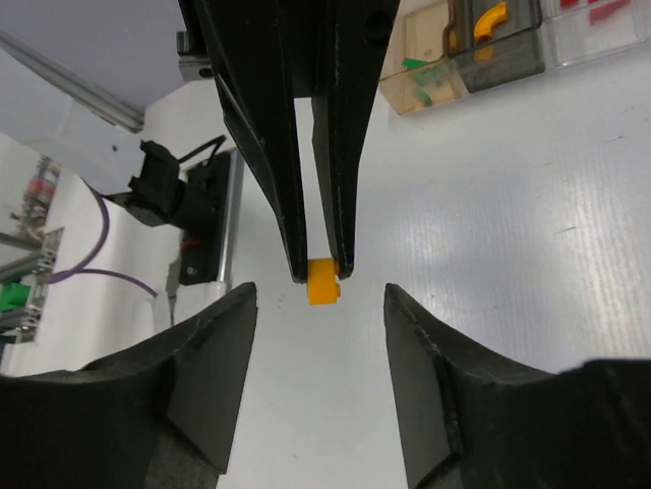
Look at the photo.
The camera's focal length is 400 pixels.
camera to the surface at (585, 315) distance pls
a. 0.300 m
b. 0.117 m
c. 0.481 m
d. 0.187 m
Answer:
a. 0.300 m
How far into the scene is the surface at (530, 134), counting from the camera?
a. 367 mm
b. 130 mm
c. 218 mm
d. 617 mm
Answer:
a. 367 mm
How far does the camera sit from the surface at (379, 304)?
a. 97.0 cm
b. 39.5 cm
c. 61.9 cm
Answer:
b. 39.5 cm
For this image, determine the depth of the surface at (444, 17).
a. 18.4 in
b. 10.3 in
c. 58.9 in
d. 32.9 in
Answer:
a. 18.4 in
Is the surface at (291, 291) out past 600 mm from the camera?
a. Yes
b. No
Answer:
b. No
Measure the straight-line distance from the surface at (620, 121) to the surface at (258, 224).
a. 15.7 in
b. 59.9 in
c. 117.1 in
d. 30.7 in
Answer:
a. 15.7 in
